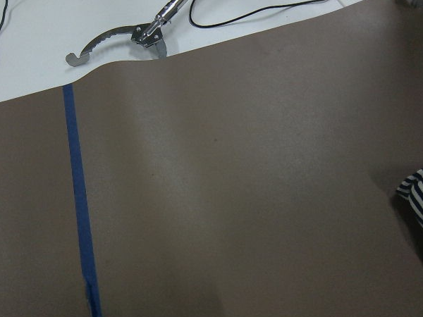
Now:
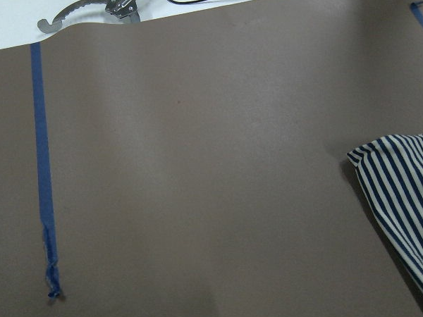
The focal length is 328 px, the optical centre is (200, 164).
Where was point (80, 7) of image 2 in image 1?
[106, 38]
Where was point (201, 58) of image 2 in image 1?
[235, 91]
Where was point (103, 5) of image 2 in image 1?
[129, 35]
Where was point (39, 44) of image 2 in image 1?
[72, 86]
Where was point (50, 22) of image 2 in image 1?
[78, 56]
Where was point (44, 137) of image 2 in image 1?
[82, 184]
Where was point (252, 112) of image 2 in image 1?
[293, 147]
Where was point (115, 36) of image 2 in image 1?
[146, 73]
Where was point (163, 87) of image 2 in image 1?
[198, 125]
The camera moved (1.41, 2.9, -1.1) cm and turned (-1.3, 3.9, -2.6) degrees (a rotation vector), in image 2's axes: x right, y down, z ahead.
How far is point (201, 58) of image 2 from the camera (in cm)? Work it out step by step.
In image 1: (235, 91)
Lens distortion: small
Without the rotation = (235, 91) rotated by (1.3, -3.9, 2.6) degrees = (216, 85)
Shift in y = 85 - 58 = 27 px
Pixels from centre = 85 - 164 = -79 px
Depth = (focal length * move down - pixels from centre * move ahead) / shift = (328 * 2.9 - (-79) * (-1.1)) / 27 = (951.2 - 86.9) / 27 = 864.3 / 27 = 32.0 cm
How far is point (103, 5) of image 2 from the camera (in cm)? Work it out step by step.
In image 1: (129, 35)
Lens distortion: small
Without the rotation = (129, 35) rotated by (1.3, -3.9, 2.6) degrees = (111, 20)
Shift in y = 20 - 5 = 15 px
Pixels from centre = 20 - 164 = -144 px
Depth = (focal length * move down - pixels from centre * move ahead) / shift = (328 * 2.9 - (-144) * (-1.1)) / 15 = (951.2 - 158.4) / 15 = 792.8 / 15 = 52.9 cm
